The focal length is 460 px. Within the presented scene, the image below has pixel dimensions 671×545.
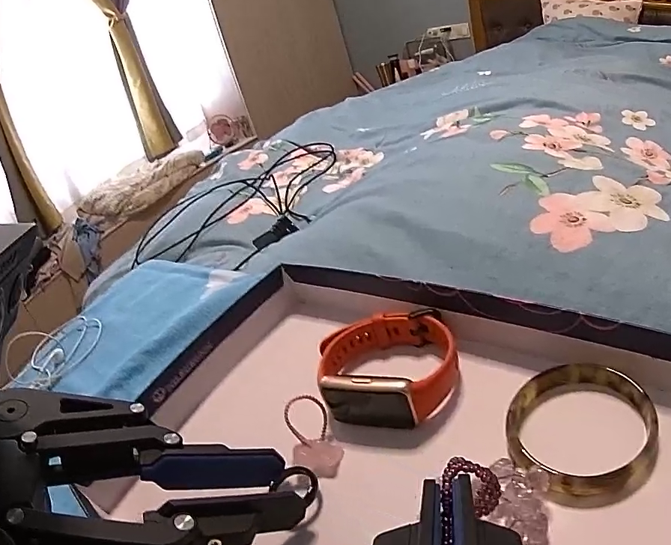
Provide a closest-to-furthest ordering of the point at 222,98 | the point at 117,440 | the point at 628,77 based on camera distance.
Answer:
1. the point at 117,440
2. the point at 628,77
3. the point at 222,98

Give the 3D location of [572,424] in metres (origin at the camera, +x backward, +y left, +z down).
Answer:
(-0.157, -0.093, 0.058)

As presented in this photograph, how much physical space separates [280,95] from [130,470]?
2.60 meters

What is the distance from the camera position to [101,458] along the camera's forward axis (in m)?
0.16

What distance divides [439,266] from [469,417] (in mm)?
248

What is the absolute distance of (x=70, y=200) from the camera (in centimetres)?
217.9

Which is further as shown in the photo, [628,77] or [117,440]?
[628,77]

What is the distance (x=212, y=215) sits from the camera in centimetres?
85.7

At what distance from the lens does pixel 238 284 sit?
0.35 m

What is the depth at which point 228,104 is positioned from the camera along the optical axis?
8.054 ft

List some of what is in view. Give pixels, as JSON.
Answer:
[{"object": "watch", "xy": [391, 379]}, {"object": "ring", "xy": [301, 487]}]

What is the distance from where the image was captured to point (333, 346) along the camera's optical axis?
0.23 m

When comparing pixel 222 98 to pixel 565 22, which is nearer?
pixel 565 22

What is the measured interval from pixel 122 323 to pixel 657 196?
540mm

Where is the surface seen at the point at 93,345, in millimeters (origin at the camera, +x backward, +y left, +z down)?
(-387, 230, 53)

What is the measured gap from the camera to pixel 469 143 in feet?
1.88

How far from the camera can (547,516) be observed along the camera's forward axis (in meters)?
0.13

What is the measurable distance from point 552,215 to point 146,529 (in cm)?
40.4
